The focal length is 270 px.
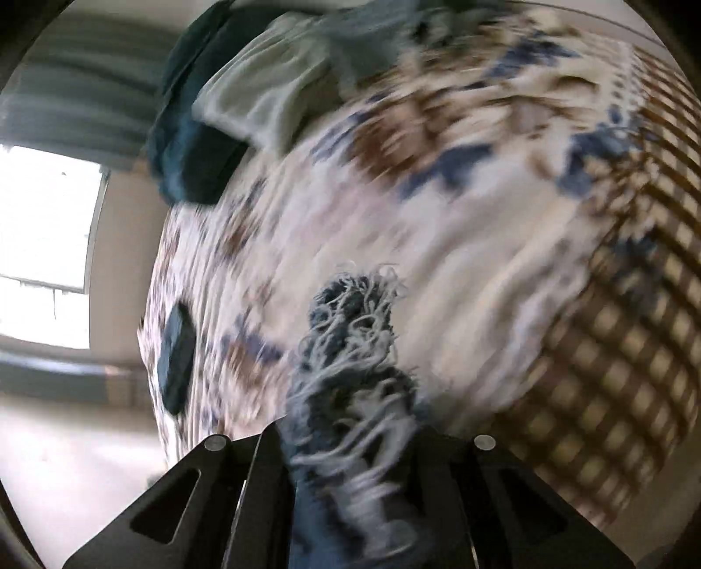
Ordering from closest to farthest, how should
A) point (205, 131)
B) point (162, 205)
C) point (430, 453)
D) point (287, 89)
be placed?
1. point (430, 453)
2. point (287, 89)
3. point (205, 131)
4. point (162, 205)

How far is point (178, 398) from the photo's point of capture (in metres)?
0.524

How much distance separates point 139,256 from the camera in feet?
4.513

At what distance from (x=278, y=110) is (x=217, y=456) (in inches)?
17.16

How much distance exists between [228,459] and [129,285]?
1.994 metres

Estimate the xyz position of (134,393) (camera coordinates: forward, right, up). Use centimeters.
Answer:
(162.0, -179.4, -80.4)

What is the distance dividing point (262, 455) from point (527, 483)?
7.5 centimetres

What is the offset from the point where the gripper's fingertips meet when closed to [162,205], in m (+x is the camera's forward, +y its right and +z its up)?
(1.203, -1.171, 0.617)

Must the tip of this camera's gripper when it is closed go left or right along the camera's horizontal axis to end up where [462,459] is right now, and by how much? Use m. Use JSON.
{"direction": "right", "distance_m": 0.034}

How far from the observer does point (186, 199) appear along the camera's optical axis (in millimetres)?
571

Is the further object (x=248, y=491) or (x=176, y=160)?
(x=176, y=160)

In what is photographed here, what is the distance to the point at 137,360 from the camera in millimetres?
1661

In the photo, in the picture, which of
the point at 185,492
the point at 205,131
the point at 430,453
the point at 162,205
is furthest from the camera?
the point at 162,205

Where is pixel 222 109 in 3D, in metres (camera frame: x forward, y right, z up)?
(0.363, -0.231, 0.344)

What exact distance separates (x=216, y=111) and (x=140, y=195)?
4.476 feet

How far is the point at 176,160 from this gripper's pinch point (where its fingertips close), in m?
0.669

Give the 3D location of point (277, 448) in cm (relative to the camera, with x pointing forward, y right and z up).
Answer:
(7.0, -2.1, -4.5)

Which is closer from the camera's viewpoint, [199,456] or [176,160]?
[199,456]

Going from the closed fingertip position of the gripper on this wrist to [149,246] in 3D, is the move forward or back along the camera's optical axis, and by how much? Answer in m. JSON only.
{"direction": "forward", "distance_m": 1.262}

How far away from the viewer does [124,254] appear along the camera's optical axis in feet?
4.255

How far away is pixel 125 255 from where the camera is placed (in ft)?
4.295

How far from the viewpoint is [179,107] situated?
44.0 cm

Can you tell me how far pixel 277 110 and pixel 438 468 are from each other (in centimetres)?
45.2

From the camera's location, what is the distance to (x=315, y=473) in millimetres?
61

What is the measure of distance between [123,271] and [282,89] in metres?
1.749

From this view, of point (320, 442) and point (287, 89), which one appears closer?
point (320, 442)

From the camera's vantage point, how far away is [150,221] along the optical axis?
1326mm
